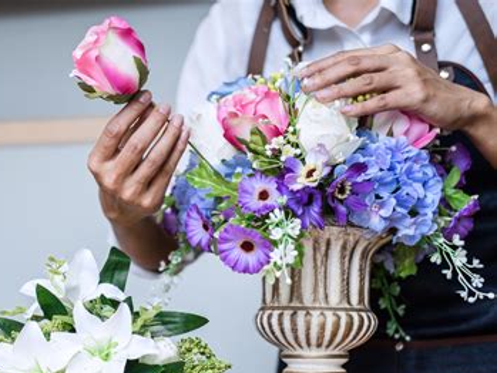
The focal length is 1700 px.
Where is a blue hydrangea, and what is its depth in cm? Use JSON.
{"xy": [399, 190], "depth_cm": 176.1}
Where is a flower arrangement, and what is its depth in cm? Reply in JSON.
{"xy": [318, 185], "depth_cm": 175.9}
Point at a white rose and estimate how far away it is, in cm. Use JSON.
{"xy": [326, 128], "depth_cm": 173.5}
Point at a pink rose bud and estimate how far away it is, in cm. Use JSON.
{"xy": [110, 61], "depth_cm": 171.2}
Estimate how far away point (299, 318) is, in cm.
180.2
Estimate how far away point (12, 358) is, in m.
1.60
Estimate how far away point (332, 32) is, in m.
2.11
